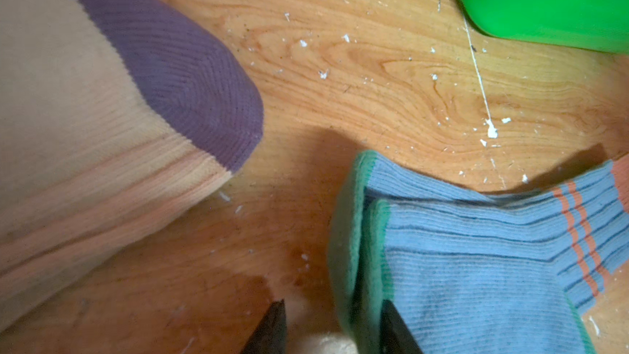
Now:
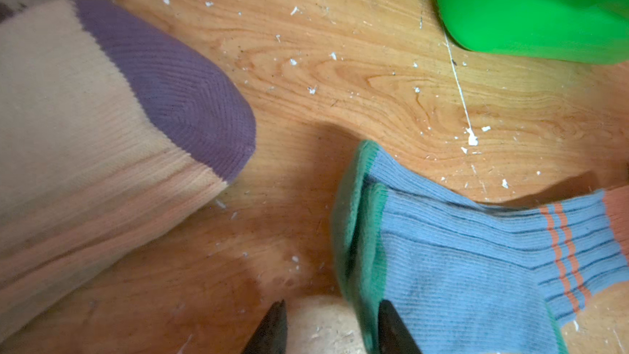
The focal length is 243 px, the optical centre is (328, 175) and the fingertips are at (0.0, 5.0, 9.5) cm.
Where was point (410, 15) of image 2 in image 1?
out of view
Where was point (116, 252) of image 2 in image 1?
[108, 248]
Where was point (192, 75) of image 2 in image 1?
[193, 50]
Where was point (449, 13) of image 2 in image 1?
out of view
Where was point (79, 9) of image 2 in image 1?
out of view
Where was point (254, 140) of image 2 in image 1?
[262, 126]
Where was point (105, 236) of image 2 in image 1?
[96, 230]
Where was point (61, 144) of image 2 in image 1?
[46, 126]
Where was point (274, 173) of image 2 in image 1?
[283, 163]
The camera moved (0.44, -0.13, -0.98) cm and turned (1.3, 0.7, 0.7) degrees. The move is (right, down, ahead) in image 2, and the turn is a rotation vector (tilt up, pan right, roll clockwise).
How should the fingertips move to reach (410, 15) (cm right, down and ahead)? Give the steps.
Same point in image 1: out of view, so can't triangulate
Depth ~ 18.1 cm
Right of the camera ~ 6.0 cm
Down from the camera ~ -11.1 cm
Offset = (right, down, depth) - fingertips = (6.0, -11.1, 18.1) - (0.0, 5.0, 9.5) = (6.0, -16.1, 8.6) cm
Between the fingers? no
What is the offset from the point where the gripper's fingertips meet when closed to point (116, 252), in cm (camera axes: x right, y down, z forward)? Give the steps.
Same point in image 1: (108, 248)
Lens distortion: small
Without the rotation = (108, 248) rotated by (-1.3, -0.7, -0.7) degrees = (102, 258)
Parallax in x = 102 - 116 = -14 px
Pixels from centre = 102 - 328 = -226 px
Depth = (focal length * move right - pixels from centre * move ahead) / parallax = (243 * 0.44 - (-226) * (-0.98)) / (-14) = (106.92 - 221.48) / (-14) = -114.56 / (-14) = 8.2 cm
Right of the camera ~ -7.2 cm
Down from the camera ~ 2.4 cm
Offset = (right, down, depth) - fingertips = (-7.2, 2.4, 8.2) - (0.0, 5.0, 9.5) = (-7.2, -2.6, -1.3) cm
Between the fingers? no
